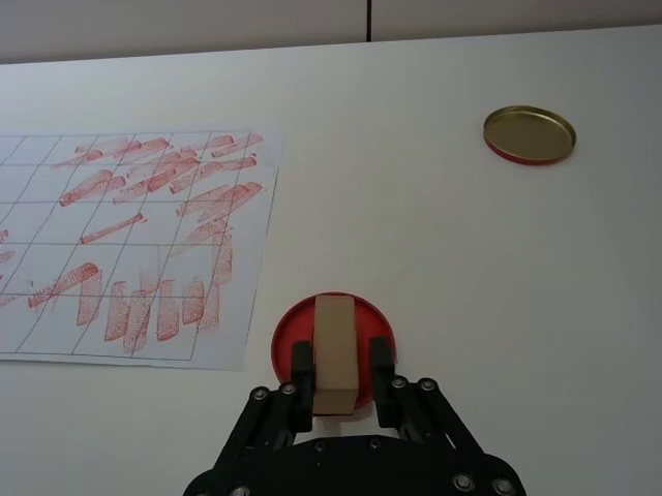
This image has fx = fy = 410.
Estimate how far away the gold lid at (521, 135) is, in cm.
30.3
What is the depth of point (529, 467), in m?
0.180
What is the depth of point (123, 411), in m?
0.204
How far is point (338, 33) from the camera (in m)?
0.404
